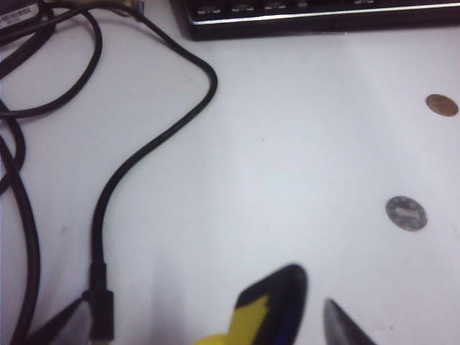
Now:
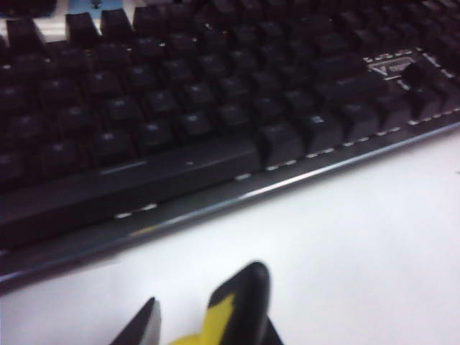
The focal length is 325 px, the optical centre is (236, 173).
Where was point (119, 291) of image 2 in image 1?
[352, 45]
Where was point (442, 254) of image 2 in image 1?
out of view
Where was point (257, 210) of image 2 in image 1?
[421, 31]
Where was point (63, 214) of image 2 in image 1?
out of view
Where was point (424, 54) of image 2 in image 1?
out of view
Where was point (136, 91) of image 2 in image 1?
out of view
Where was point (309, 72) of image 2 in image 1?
out of view
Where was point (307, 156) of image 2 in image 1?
out of view
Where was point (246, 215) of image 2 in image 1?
[415, 32]
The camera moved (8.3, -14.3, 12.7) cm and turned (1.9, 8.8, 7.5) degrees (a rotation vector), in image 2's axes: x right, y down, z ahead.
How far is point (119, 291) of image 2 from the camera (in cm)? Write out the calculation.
In image 1: (352, 45)
Lens distortion: small
Without the rotation = (352, 45) rotated by (-1.9, -8.8, -7.5) degrees = (281, 52)
Parallax in y = 52 − 291 = -239 px
Pixels from centre = 52 − 173 = -121 px
Depth = (focal length × move down − pixels from centre × move ahead) / parallax = (325 × (-14.3) − (-121) × 12.7) / (-239) = (-4647.5 − (-1536.7)) / (-239) = -3110.8 / (-239) = 13.0 cm
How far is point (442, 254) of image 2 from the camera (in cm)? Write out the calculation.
In image 1: out of view, so can't triangulate
Depth ≈ 16.4 cm
